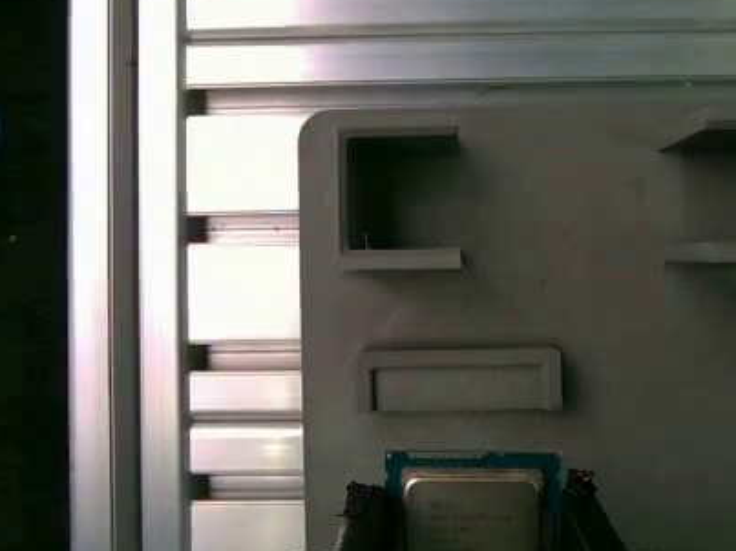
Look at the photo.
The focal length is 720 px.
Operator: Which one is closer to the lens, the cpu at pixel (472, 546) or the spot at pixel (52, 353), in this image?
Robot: The cpu at pixel (472, 546).
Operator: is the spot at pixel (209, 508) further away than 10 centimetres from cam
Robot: Yes.
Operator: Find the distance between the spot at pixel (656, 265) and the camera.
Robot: 20.8 centimetres.
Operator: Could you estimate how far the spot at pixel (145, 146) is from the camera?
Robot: 23.1 centimetres.
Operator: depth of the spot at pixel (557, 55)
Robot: 21.6 centimetres.
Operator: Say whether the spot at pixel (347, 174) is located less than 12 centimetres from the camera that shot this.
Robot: No.
